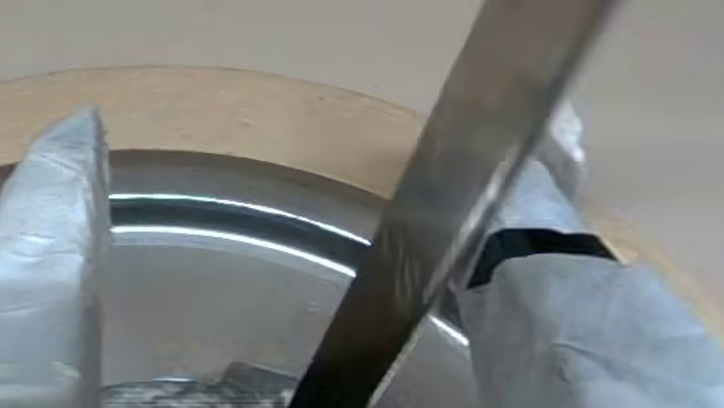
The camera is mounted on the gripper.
Let me know the depth of the point at (715, 130). (Unit: centimeters) 24.2cm
What's the distance from my viewpoint to the point at (69, 76)? (Unit: centimeters) 20.9cm
Where along the depth axis is the point at (311, 270), counting from the camera? (Unit: centimeters) 20.0cm
